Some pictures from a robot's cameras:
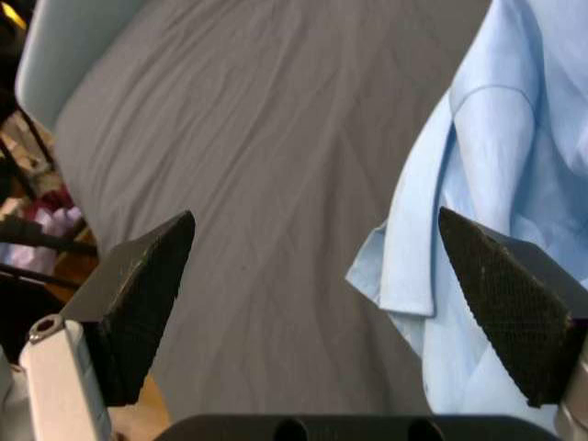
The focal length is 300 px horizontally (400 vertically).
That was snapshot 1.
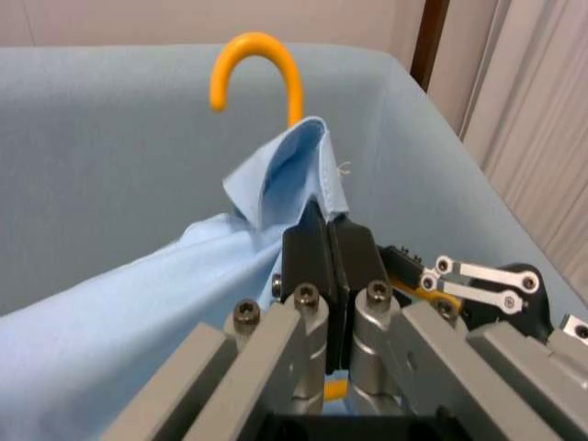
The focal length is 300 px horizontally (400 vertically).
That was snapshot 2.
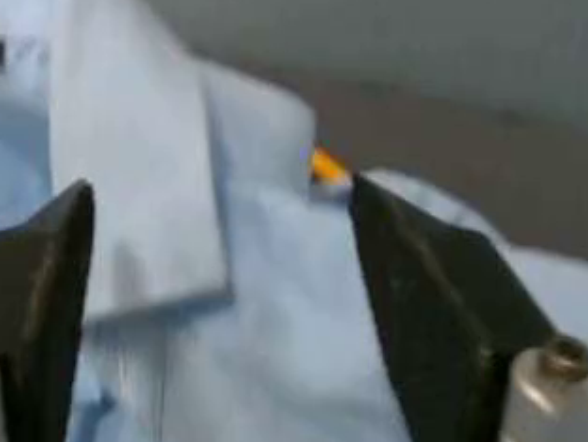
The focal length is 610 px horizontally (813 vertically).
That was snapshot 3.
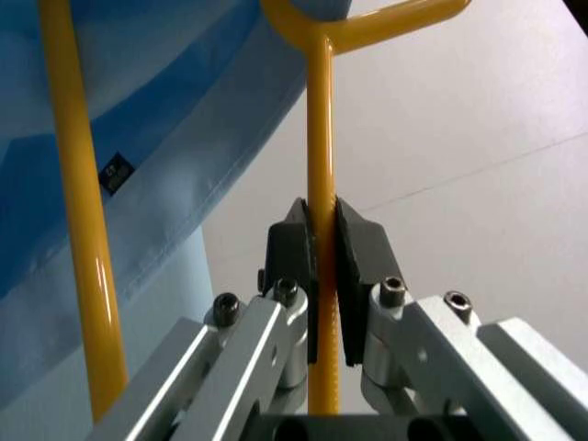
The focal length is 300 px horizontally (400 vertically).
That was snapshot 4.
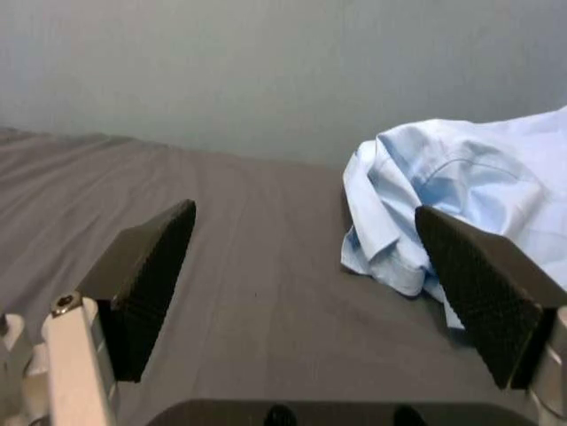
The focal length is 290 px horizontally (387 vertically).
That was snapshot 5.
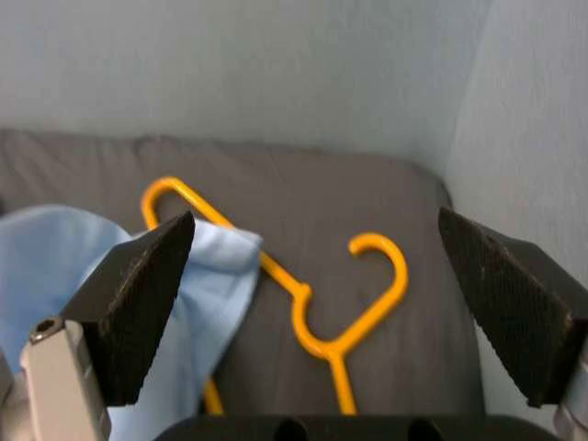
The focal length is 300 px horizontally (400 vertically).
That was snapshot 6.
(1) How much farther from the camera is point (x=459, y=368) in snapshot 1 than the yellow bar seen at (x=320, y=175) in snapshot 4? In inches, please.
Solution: 1.1 inches
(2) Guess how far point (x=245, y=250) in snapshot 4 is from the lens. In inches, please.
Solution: about 25.7 inches
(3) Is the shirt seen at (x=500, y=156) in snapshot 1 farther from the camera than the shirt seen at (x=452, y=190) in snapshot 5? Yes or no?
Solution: no
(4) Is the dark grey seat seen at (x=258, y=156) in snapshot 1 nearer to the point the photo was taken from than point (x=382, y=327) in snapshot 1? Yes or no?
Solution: no
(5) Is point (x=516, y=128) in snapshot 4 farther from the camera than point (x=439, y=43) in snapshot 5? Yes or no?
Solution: yes
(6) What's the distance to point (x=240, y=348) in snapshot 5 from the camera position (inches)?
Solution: about 11.8 inches
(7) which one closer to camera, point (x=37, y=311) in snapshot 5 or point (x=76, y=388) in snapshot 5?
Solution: point (x=76, y=388) in snapshot 5
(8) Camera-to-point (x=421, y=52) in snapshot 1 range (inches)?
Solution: about 12.2 inches
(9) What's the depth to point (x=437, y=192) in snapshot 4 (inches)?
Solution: about 29.7 inches
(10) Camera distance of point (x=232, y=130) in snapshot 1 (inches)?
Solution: about 16.3 inches
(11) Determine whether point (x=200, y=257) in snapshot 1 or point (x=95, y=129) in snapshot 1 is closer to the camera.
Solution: point (x=200, y=257) in snapshot 1
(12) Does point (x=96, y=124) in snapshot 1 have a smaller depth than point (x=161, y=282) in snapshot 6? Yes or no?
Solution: no
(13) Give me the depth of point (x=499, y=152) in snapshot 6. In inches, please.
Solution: about 9.9 inches
